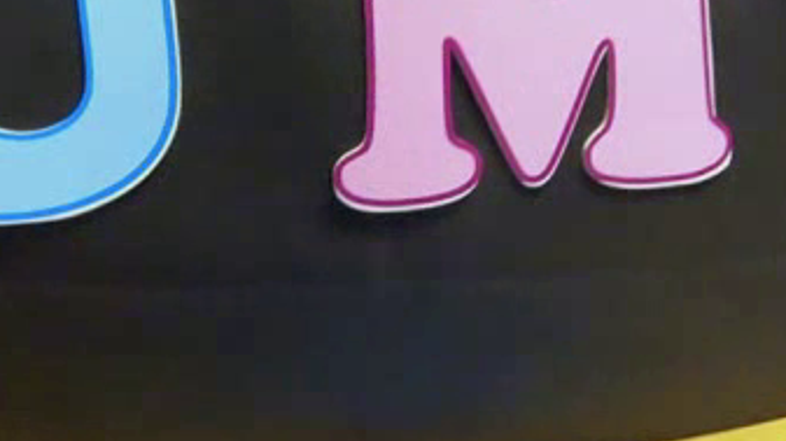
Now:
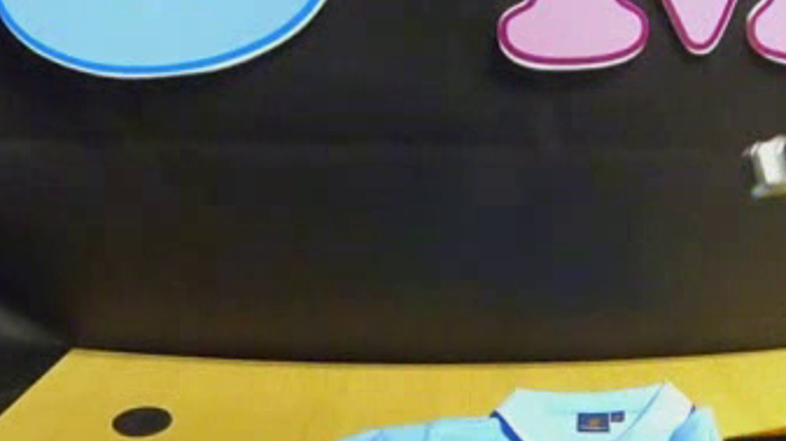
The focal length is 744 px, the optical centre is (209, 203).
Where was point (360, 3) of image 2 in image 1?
[200, 151]
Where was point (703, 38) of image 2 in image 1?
[537, 170]
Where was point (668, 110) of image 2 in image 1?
[502, 242]
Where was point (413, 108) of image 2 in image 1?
[252, 246]
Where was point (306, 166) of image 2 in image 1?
[152, 301]
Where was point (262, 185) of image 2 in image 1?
[111, 319]
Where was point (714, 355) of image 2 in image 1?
out of view
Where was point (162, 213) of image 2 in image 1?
[17, 344]
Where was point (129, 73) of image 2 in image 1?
out of view
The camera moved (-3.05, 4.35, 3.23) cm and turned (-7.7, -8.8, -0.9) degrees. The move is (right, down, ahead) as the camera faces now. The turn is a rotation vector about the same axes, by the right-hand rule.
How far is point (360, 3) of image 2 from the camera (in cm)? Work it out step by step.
Same point in image 1: (200, 151)
Lens distortion: too large to triangulate
Depth ~ 52.0 cm
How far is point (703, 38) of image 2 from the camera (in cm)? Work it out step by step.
Same point in image 1: (537, 170)
Lens distortion: too large to triangulate
Depth ~ 46.2 cm
